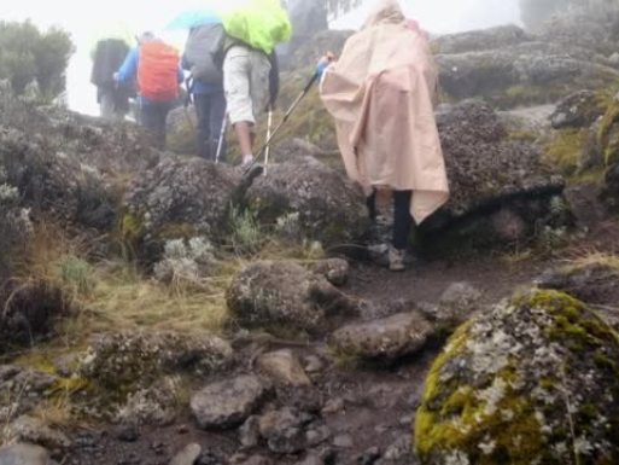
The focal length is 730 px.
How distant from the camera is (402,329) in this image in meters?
4.50

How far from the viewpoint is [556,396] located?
8.65ft

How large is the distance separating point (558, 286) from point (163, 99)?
777 centimetres

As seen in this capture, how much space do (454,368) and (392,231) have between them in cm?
400

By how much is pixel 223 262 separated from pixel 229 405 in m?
2.30

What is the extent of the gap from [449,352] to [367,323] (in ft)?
5.47

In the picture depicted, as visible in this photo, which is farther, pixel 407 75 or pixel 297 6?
pixel 297 6

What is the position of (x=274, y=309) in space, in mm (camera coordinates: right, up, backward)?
(-239, -530, -5033)

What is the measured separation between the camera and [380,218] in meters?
7.35

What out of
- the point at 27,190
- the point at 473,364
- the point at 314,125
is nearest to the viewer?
the point at 473,364

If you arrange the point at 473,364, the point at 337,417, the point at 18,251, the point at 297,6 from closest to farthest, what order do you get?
the point at 473,364, the point at 337,417, the point at 18,251, the point at 297,6

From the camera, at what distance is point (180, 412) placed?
413cm

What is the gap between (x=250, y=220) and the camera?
6679mm

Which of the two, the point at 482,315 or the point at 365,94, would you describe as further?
the point at 365,94

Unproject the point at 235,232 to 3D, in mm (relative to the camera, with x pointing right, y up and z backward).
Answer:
(-655, 0, -6567)

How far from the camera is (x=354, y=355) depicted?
4484 millimetres

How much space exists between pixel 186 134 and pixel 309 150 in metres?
4.23

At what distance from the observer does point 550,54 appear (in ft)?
45.7

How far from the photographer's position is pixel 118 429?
3984mm

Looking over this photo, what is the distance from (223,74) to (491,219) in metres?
4.02

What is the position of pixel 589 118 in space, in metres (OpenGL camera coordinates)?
(3.52, 1.43, -9.03)

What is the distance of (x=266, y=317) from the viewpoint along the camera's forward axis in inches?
199

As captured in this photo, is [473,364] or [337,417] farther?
[337,417]
